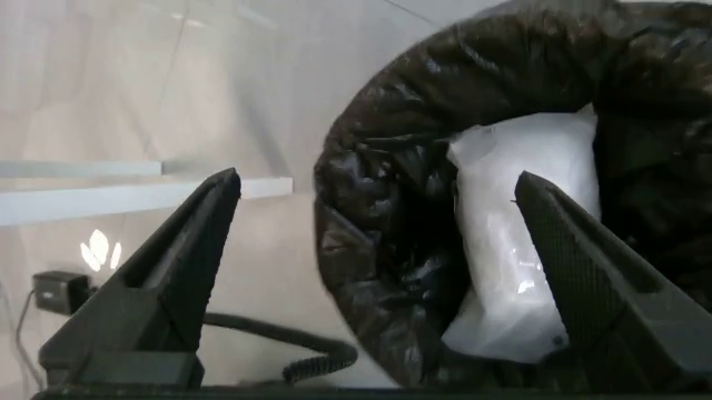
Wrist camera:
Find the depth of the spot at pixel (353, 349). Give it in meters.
Roughly 0.578 meters from the viewpoint.
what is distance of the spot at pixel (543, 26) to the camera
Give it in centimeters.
20.5 centimeters from the camera.
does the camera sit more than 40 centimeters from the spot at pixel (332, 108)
yes
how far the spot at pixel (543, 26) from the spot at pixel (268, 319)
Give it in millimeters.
It's about 608 millimeters.
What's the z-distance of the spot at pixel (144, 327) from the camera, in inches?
Its depth is about 3.2 inches.
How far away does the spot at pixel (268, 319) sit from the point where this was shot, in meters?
Looks like 0.653 meters.
